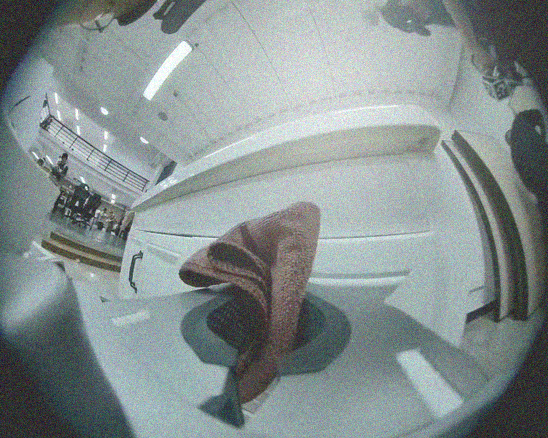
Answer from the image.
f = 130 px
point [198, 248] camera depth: 18 cm
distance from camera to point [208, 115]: 195 cm
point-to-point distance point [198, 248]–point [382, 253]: 22 cm
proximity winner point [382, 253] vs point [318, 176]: point [382, 253]
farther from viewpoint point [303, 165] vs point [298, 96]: point [298, 96]
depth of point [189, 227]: 22 cm
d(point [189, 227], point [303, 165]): 22 cm
